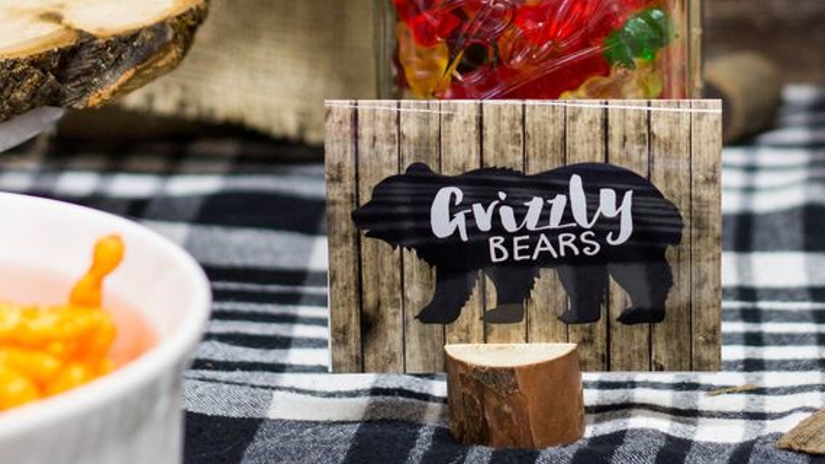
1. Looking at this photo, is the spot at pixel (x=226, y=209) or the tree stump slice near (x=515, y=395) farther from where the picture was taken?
the spot at pixel (x=226, y=209)
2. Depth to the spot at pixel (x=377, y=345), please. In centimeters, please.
80.5 cm
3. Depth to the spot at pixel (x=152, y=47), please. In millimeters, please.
841 mm
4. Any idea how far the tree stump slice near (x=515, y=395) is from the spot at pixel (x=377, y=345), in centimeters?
4.5 cm
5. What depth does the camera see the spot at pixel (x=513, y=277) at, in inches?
31.5 in
